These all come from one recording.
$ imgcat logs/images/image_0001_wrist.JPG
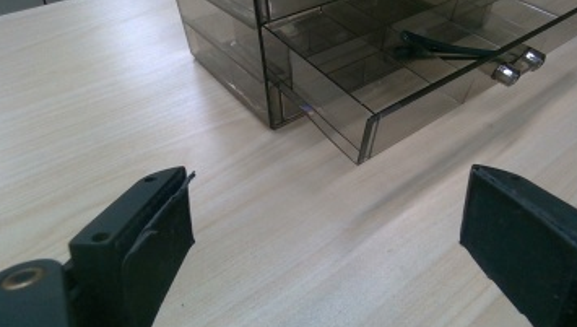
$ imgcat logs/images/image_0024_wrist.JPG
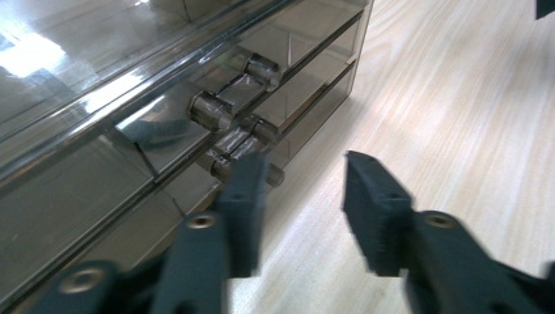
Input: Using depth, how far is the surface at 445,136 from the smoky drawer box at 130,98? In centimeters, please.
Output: 20.2 cm.
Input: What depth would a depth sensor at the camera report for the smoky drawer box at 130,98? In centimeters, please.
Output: 7.2 cm.
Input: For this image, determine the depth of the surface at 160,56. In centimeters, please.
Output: 7.8 cm.
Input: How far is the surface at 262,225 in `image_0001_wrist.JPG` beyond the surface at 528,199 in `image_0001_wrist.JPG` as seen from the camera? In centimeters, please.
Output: 11.3 cm.
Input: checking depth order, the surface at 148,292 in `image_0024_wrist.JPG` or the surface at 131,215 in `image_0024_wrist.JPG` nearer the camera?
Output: The surface at 148,292 in `image_0024_wrist.JPG`.
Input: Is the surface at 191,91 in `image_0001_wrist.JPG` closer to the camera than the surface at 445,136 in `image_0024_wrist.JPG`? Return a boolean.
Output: False
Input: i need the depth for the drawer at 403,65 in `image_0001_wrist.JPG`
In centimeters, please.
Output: 27.8 cm.
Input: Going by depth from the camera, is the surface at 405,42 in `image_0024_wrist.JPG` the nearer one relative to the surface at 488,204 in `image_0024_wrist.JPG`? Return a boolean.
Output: False
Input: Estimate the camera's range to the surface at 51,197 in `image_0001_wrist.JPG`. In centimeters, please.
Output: 20.8 cm.
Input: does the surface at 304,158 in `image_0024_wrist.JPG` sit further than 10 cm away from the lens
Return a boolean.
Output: True
